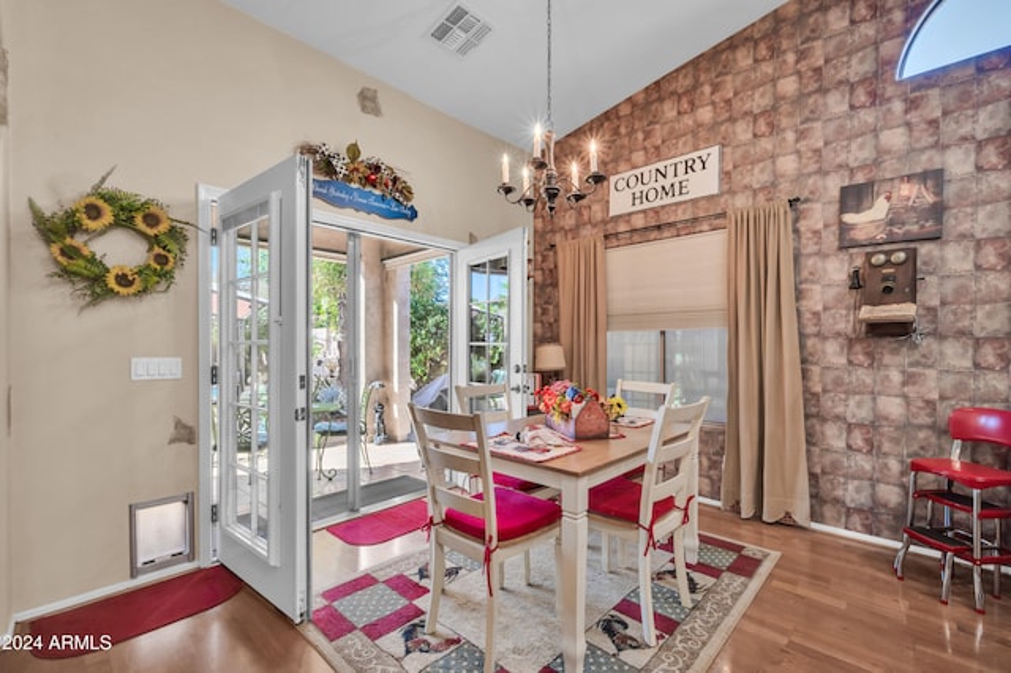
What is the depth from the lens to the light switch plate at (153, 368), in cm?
250.2
